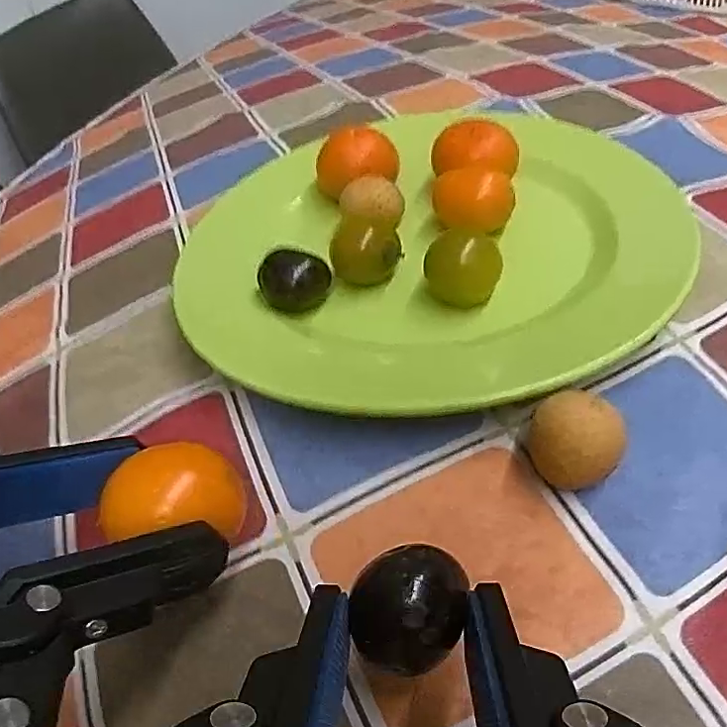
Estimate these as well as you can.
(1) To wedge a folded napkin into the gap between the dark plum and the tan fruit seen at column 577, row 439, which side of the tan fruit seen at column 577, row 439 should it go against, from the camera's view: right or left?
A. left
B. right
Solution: A
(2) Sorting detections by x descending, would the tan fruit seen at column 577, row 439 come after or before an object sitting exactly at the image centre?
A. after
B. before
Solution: B
